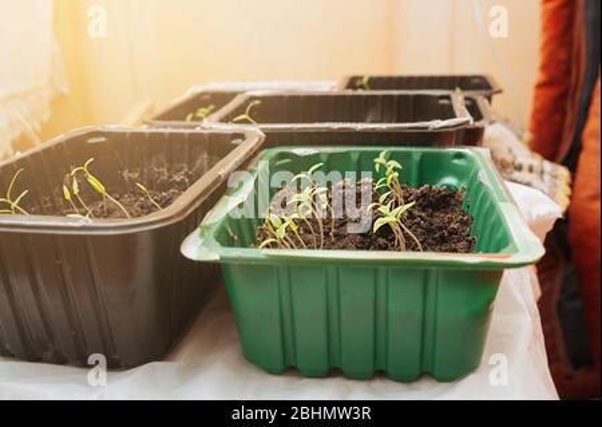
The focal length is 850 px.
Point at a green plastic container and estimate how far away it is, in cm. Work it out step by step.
Pixel: (367, 284)
Edges: (185, 254), (541, 254)
Size in pixels = 541 - 185 = 356 px
Actual size ≈ 13.3 cm
Distance from the camera = focal length · actual size / size in pixels = 850 · 13.3 / 356 = 31.8 cm
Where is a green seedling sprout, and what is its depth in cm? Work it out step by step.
Pixel: (392, 200)
Edges: (381, 151), (402, 249)
Size in pixels = √((402 - 381)² + (249 - 151)²) = 100 px
Actual size ≈ 4.3 cm
Distance from the camera = focal length · actual size / size in pixels = 850 · 4.3 / 100 = 36.5 cm
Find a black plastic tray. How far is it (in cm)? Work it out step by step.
Pixel: (353, 115)
Edges: (212, 115), (468, 118)
Size in pixels = √((468 - 212)² + (118 - 115)²) = 256 px
Actual size ≈ 16.0 cm
Distance from the camera = focal length · actual size / size in pixels = 850 · 16.0 / 256 = 53.1 cm
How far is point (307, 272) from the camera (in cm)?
31.1
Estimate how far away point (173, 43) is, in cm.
67.4
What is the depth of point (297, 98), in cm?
53.7
